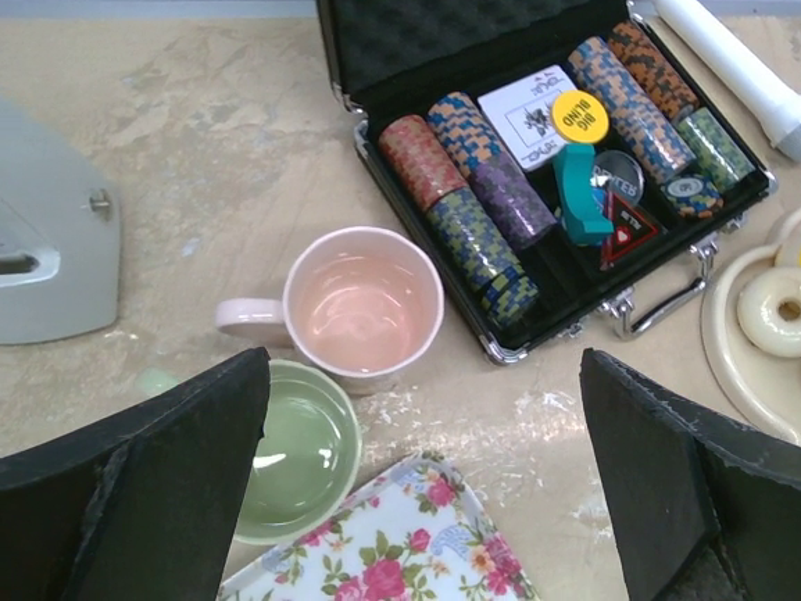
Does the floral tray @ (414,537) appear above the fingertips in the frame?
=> no
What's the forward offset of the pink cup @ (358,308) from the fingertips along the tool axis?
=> 6.0 inches
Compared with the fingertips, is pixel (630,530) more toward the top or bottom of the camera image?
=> bottom
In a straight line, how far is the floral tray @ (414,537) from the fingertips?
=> 9.4 inches
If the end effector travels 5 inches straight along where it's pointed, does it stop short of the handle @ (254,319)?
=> no
